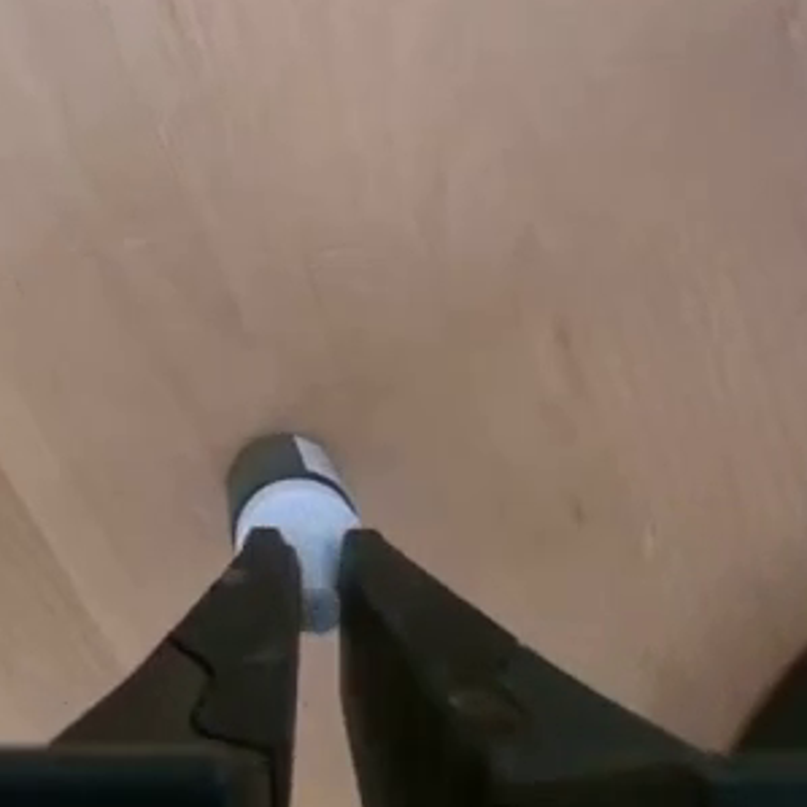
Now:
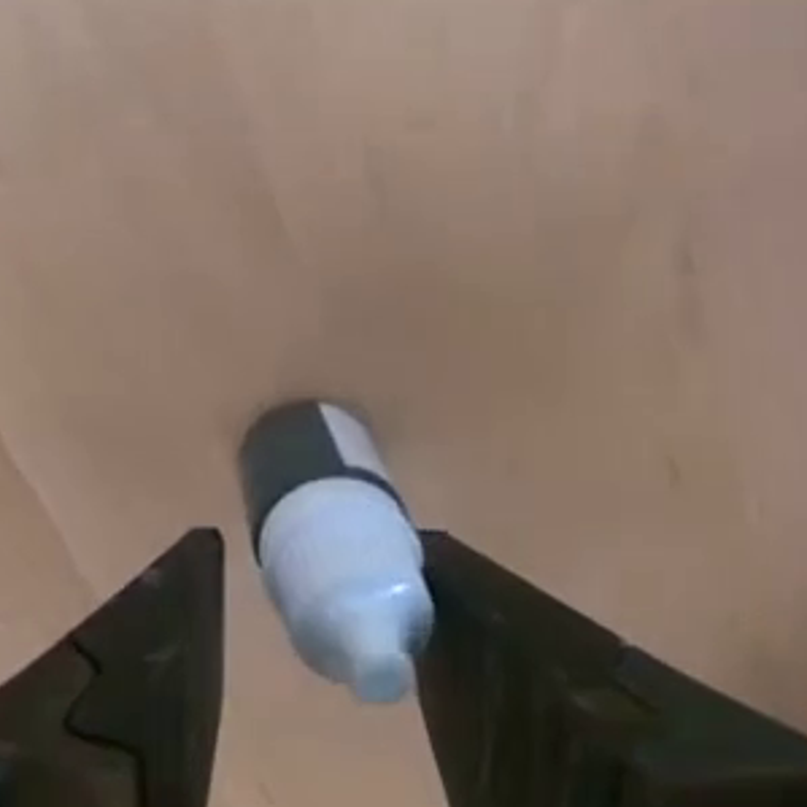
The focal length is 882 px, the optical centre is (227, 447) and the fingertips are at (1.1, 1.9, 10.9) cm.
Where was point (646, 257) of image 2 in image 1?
[532, 334]
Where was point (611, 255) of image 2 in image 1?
[504, 332]
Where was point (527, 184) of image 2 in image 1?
[434, 279]
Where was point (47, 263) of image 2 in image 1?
[56, 354]
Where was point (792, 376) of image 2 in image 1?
[662, 427]
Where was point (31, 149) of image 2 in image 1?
[44, 270]
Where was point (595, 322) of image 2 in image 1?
[496, 385]
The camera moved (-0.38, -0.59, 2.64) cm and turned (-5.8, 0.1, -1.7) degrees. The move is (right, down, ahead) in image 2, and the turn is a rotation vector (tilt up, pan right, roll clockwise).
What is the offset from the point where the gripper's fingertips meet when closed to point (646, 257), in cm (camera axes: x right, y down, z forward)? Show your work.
Match in image 1: (532, 334)
Lens distortion: small
With the camera's turn undone = (532, 334) rotated by (5.8, -0.1, 1.7) degrees = (540, 251)
Disparity in x = 540 - 646 = -106 px
Pixels from centre = 540 - 227 = 313 px
Depth = (focal length * move right - pixels from centre * move ahead) / disparity = (882 * (-0.38) - 313 * 2.64) / (-106) = (-335.16 - 826.32) / (-106) = -1161.48 / (-106) = 11.0 cm
Right of the camera = (x - centre x) * depth / focal length = (646 - 227) * 11.0 / 882 = 5.2 cm
Down from the camera = (y - centre y) * depth / focal length = (257 - 447) * 11.0 / 882 = -2.4 cm
From the fingertips = (right, down, depth) - fingertips = (5.2, -2.4, 11.0) - (1.1, 1.9, 10.9) = (4.1, -4.3, 0.1) cm
Between the fingers? no
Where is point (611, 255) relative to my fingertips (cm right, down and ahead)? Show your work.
Match in image 1: (504, 332)
Lens distortion: small
With the camera's turn undone = (504, 332) rotated by (5.8, -0.1, 1.7) degrees = (512, 248)
Disparity in x = 512 - 611 = -99 px
Pixels from centre = 512 - 227 = 285 px
Depth = (focal length * move right - pixels from centre * move ahead) / disparity = (882 * (-0.38) - 285 * 2.64) / (-99) = (-335.16 - 752.4) / (-99) = -1087.56 / (-99) = 11.0 cm
Right of the camera = (x - centre x) * depth / focal length = (611 - 227) * 11.0 / 882 = 4.8 cm
Down from the camera = (y - centre y) * depth / focal length = (255 - 447) * 11.0 / 882 = -2.4 cm
From the fingertips = (right, down, depth) - fingertips = (4.8, -2.4, 11.0) - (1.1, 1.9, 10.9) = (3.7, -4.3, 0.1) cm
Between the fingers? no
